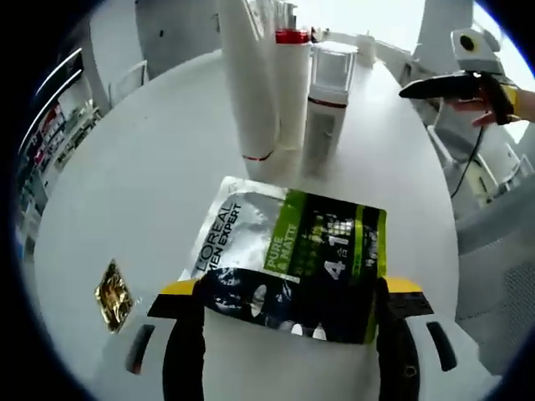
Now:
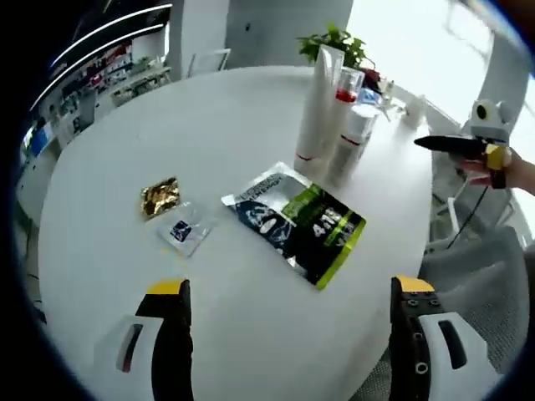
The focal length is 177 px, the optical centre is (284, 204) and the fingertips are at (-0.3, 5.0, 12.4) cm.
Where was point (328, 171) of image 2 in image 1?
[304, 160]
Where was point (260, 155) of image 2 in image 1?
[203, 177]
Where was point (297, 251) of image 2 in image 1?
[316, 317]
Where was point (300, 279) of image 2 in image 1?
[334, 346]
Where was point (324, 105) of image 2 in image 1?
[262, 66]
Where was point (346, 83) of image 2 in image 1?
[287, 17]
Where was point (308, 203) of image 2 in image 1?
[298, 228]
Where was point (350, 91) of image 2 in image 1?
[296, 28]
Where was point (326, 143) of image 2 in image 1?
[285, 119]
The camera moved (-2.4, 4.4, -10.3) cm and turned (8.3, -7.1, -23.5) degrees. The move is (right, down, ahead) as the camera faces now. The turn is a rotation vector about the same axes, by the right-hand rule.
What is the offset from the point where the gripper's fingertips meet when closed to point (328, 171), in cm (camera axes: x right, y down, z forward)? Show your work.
Match in image 1: (304, 160)
Lens distortion: small
With the camera's turn undone = (304, 160) rotated by (-8.3, 7.1, 23.5) degrees = (336, 201)
Shift in y = 201 - 171 = 30 px
Pixels from centre = 201 - 204 = -3 px
Depth = (focal length * move down - pixels from centre * move ahead) / shift = (177 * 4.4 - (-3) * (-10.3)) / 30 = (778.8 - 30.9) / 30 = 747.9 / 30 = 24.9 cm
Right of the camera: about 6.3 cm
Down from the camera: about -4.8 cm
Offset = (right, down, depth) - fingertips = (6.3, -4.8, 24.9) - (-0.3, 5.0, 12.4) = (6.6, -9.8, 12.5) cm
Is that point where the fingertips would close? no
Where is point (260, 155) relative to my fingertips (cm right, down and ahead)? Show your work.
Match in image 1: (203, 177)
Lens distortion: too large to triangulate
Depth by eye: about 28.6 cm
Right of the camera: about -4.1 cm
Down from the camera: about -8.2 cm
Offset = (right, down, depth) - fingertips = (-4.1, -8.2, 28.6) - (-0.3, 5.0, 12.4) = (-3.8, -13.2, 16.2) cm
Is that point where the fingertips would close? no
